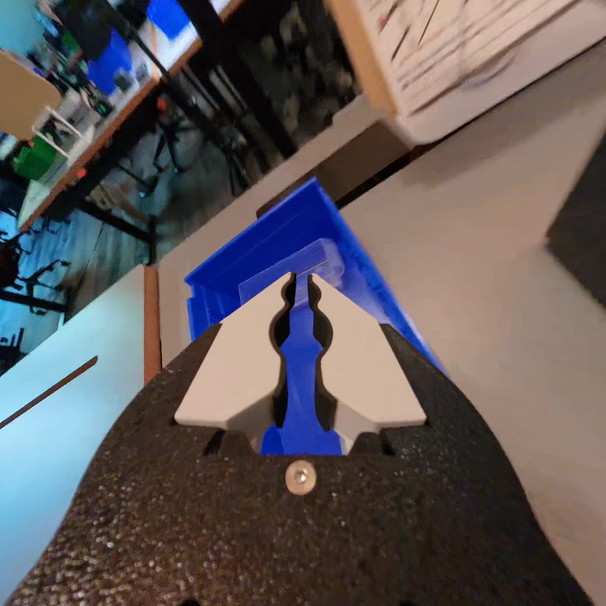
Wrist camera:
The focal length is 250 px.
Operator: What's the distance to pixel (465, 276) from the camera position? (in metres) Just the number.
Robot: 0.271
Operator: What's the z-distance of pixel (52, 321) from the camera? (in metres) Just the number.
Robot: 2.667
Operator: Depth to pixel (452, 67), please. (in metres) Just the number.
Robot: 0.226
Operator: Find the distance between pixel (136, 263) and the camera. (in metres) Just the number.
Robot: 2.174
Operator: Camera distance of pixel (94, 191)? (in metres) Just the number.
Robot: 2.025
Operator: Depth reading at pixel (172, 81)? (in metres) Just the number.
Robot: 1.076
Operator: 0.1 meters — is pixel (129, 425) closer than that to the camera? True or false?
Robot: true
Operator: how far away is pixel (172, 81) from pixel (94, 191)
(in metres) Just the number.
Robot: 1.460
